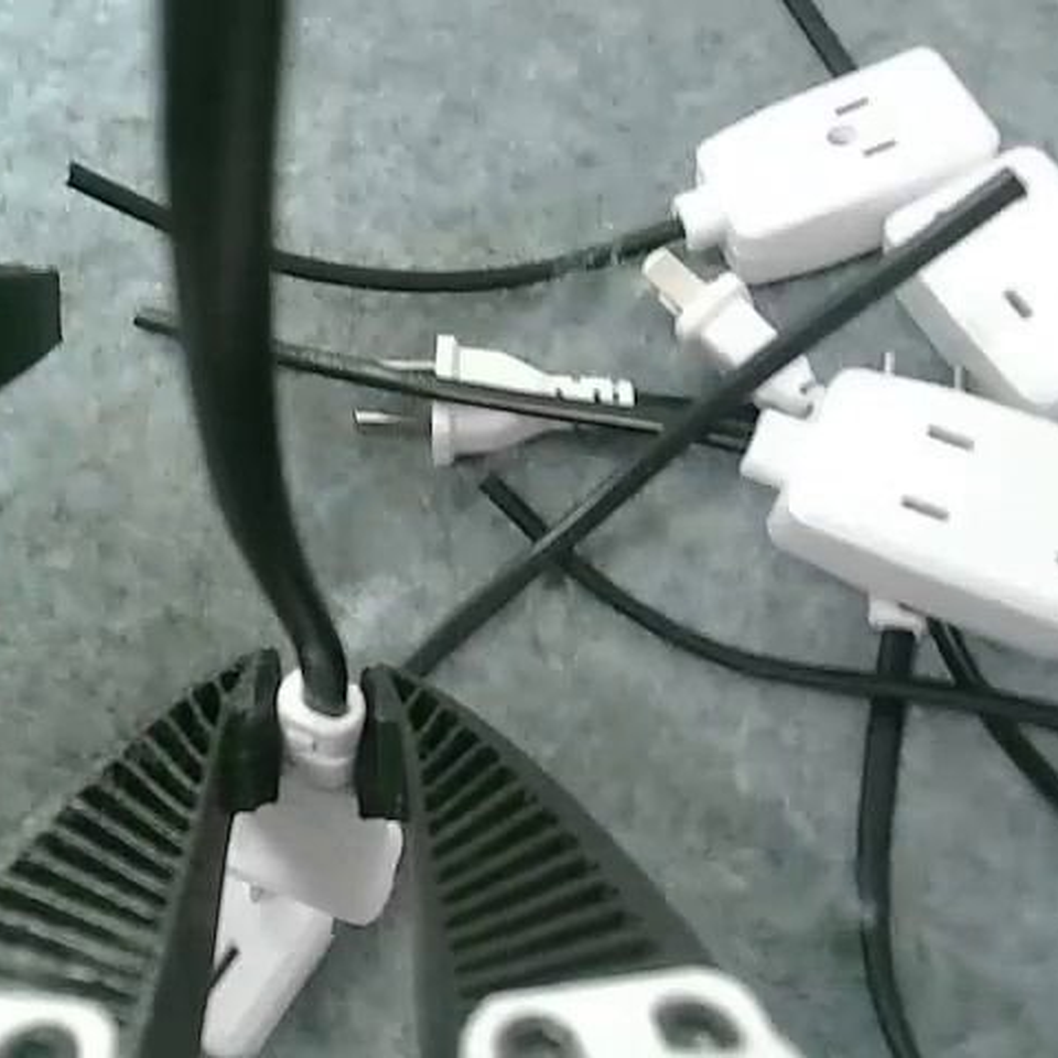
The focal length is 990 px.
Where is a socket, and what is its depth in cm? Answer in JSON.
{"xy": [838, 157], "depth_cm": 19.3}
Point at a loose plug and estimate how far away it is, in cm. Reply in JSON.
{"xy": [510, 419], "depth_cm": 18.7}
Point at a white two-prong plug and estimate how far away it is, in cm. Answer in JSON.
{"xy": [309, 840], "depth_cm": 12.7}
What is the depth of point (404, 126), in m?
0.24
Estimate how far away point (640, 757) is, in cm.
17.0
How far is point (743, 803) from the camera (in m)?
0.17
